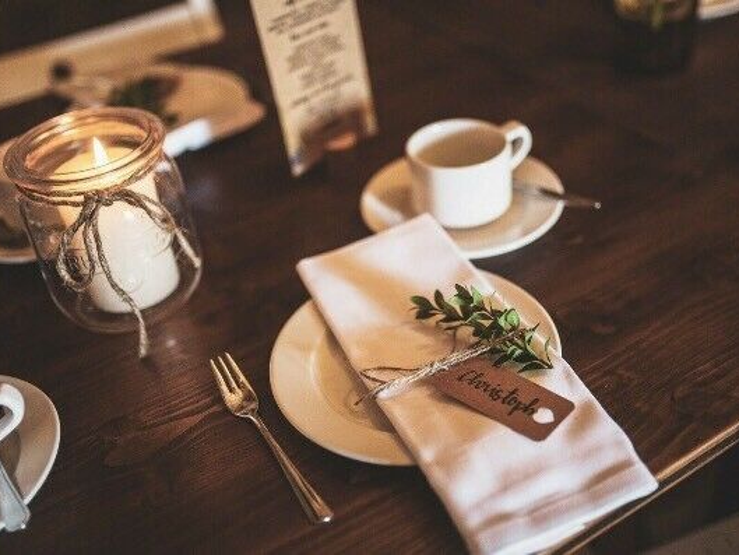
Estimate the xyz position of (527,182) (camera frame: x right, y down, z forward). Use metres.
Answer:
(0.16, -0.10, 0.85)

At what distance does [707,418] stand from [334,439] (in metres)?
0.27

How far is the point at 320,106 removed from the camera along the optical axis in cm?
94

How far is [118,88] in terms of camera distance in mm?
1078

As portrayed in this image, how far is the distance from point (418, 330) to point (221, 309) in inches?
8.1

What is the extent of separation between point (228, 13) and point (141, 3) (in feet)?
1.76

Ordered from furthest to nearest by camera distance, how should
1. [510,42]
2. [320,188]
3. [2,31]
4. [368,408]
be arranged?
1. [2,31]
2. [510,42]
3. [320,188]
4. [368,408]

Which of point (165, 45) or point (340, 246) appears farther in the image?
point (165, 45)

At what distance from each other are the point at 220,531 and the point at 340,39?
1.87 ft

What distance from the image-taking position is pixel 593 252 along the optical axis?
30.5 inches

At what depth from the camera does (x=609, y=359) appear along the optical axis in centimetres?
66

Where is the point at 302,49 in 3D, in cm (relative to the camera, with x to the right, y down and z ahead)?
(-7, -25, 90)

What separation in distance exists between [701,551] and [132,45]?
1.71 metres

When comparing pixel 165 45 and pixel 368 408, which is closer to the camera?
pixel 368 408

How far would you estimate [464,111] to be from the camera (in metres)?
1.02

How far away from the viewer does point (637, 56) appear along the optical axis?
1019 mm

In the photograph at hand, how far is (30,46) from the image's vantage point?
5.76 feet

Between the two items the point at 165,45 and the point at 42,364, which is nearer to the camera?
the point at 42,364

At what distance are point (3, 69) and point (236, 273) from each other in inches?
56.5

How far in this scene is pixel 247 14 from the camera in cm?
137

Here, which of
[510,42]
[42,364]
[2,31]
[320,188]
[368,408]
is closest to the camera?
[368,408]

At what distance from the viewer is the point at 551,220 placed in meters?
0.80

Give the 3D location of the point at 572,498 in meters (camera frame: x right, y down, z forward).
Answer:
(0.13, 0.14, 0.52)
